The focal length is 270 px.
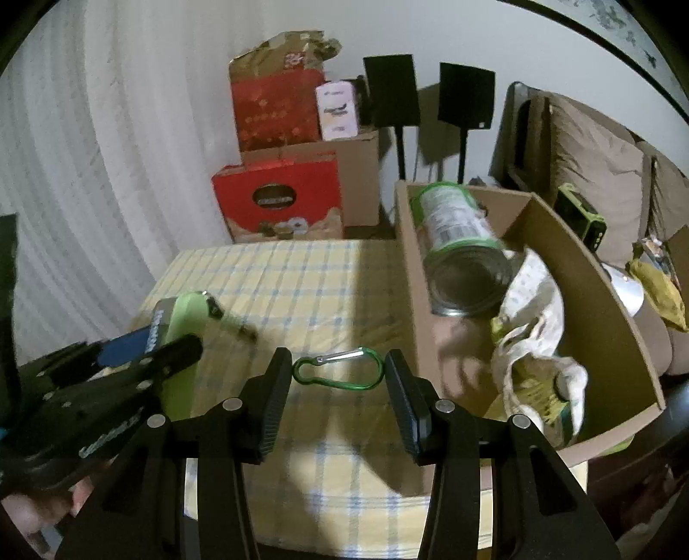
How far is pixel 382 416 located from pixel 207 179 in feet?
1.787

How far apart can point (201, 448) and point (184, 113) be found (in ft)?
1.860

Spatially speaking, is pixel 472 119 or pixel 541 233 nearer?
pixel 541 233

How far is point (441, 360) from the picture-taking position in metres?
0.239

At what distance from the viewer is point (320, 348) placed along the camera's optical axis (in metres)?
0.270

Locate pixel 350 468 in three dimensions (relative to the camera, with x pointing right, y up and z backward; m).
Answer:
(0.010, -0.146, -0.177)

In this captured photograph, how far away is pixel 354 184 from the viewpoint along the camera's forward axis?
26.39 inches

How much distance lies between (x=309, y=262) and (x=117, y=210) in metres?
0.358

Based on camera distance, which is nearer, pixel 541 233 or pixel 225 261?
pixel 541 233

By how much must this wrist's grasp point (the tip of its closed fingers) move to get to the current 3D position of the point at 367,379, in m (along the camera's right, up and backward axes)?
(0.027, -0.051, -0.109)

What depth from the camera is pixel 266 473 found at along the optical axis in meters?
0.175

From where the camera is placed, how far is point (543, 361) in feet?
0.531

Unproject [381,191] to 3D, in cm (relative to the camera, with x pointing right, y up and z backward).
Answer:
(17.9, 38.9, -102.9)

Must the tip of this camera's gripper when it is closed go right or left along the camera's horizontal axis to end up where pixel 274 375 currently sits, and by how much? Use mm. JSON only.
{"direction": "left", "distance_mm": 25}

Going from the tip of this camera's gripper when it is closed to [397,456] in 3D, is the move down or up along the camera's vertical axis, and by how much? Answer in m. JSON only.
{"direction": "down", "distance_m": 0.102}

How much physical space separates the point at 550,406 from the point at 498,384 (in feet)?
0.173

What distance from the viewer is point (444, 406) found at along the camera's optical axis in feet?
0.246

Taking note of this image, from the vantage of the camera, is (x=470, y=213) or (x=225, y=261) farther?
(x=225, y=261)

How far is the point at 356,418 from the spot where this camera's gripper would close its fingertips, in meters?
0.114

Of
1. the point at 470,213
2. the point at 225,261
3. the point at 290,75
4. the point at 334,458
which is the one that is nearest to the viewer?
the point at 334,458

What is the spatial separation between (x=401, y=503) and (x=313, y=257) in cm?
32.5

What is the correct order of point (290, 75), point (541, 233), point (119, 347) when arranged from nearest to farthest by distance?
point (119, 347)
point (541, 233)
point (290, 75)

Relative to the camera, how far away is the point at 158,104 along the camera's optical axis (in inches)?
12.71

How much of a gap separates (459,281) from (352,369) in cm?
13.7

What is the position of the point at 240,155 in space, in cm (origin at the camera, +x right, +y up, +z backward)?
(-26.7, 35.8, -63.1)

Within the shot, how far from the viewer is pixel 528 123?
0.634m

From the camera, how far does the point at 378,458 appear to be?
0.593 ft
